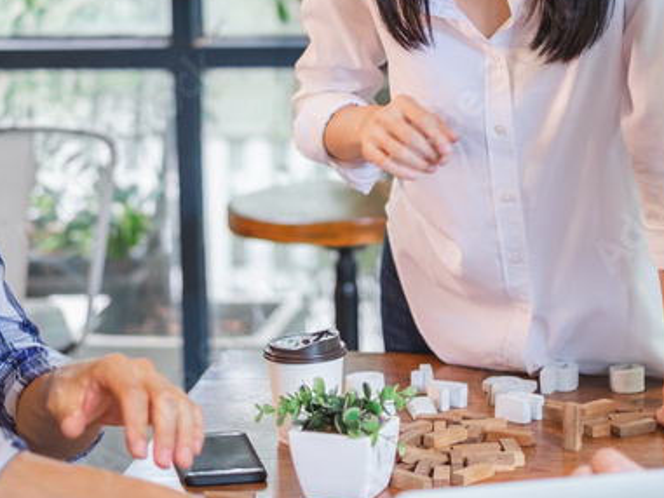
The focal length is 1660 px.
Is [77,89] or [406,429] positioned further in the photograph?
[77,89]

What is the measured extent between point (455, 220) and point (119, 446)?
2.14m

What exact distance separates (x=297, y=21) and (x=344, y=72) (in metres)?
1.74

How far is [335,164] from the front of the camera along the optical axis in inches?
82.7

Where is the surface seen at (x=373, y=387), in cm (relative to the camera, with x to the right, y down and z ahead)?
(4, 15, 180)

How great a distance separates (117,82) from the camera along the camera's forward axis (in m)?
3.99

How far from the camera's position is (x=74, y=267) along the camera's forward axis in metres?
4.14

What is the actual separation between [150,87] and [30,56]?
30 cm

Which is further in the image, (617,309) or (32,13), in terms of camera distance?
(32,13)

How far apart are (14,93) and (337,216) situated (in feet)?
3.62

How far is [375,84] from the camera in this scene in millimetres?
2246

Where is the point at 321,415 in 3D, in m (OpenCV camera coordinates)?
(-0.01, 0.16, 1.64)

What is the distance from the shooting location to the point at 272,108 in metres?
3.98

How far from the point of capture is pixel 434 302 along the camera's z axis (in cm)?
216

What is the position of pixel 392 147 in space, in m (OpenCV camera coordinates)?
(0.07, -0.11, 1.87)

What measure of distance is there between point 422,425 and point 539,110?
0.47 meters

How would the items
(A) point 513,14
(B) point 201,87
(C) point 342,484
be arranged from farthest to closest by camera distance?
(B) point 201,87
(A) point 513,14
(C) point 342,484

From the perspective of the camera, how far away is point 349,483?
1.61m

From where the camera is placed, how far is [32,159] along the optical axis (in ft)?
11.3

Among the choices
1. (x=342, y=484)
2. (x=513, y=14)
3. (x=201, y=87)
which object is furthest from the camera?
(x=201, y=87)

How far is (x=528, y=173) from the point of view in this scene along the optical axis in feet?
6.71

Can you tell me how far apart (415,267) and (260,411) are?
0.48 metres

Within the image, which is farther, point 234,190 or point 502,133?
point 234,190
